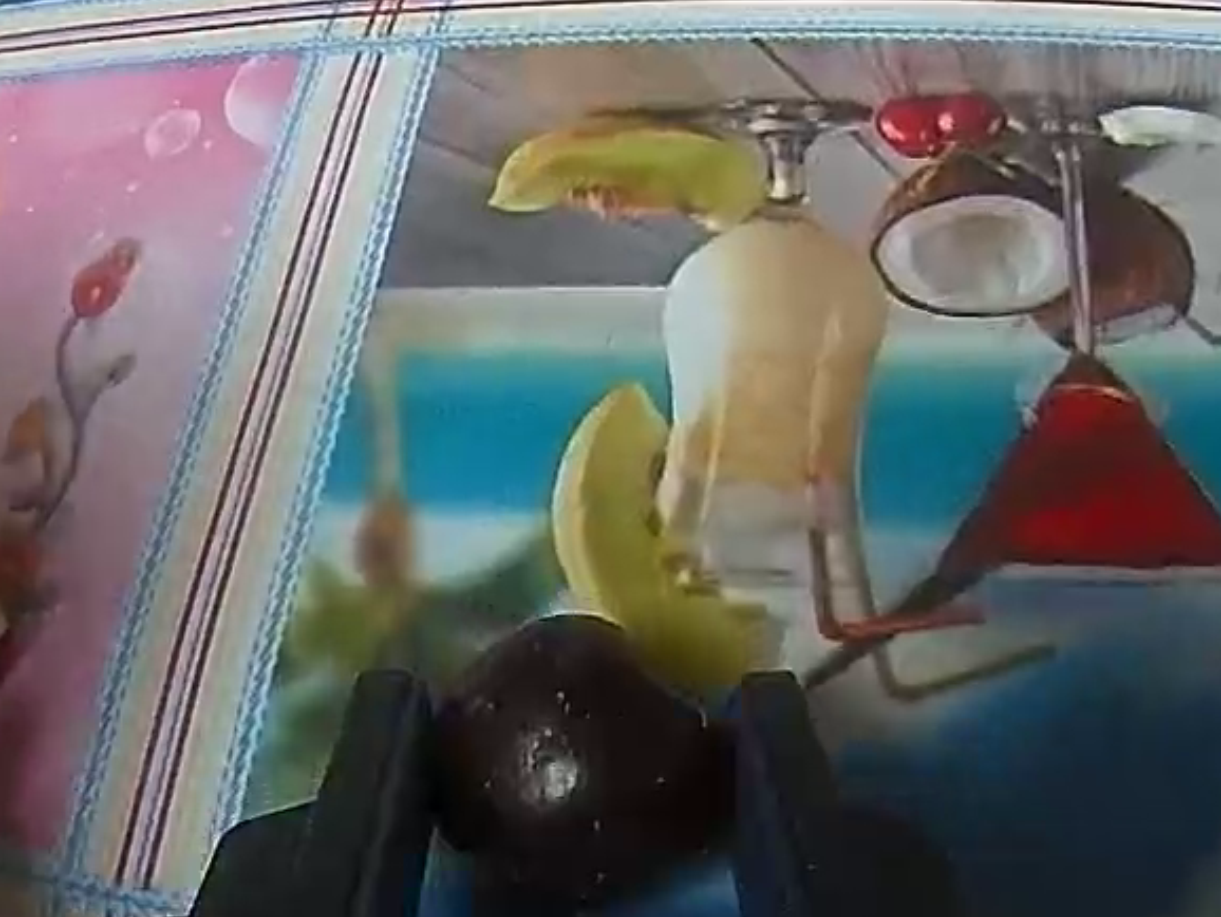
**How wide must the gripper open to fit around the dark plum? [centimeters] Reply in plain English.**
The real width of the dark plum is roughly 2.6 cm.

